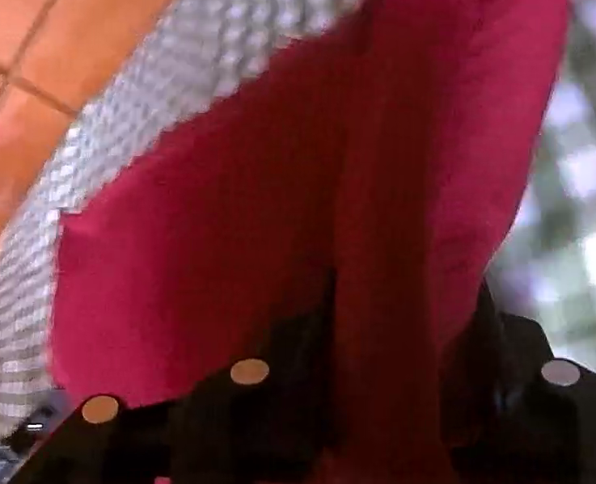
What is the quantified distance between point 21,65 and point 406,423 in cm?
76.6

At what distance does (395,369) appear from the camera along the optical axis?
90 millimetres

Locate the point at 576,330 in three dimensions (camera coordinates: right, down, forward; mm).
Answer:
(79, 29, 128)

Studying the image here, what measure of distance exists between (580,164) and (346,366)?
0.349 feet

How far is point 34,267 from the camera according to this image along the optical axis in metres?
0.593

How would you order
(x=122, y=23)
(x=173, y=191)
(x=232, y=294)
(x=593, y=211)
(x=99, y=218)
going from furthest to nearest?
1. (x=122, y=23)
2. (x=99, y=218)
3. (x=173, y=191)
4. (x=232, y=294)
5. (x=593, y=211)

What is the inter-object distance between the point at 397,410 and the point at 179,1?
0.524m

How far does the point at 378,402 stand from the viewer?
8.8cm

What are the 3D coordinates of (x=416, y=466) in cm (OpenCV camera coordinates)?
(1.9, 4.0, 8.0)

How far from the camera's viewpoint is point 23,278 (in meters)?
0.630

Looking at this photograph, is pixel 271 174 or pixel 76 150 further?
pixel 76 150

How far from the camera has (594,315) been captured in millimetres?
125

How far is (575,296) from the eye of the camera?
131 millimetres

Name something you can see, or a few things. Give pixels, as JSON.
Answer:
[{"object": "garment", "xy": [399, 102]}]

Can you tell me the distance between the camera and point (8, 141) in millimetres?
796

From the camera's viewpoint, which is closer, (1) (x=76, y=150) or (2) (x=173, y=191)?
(2) (x=173, y=191)

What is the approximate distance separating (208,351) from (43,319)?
366 mm

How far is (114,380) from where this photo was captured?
0.280 meters
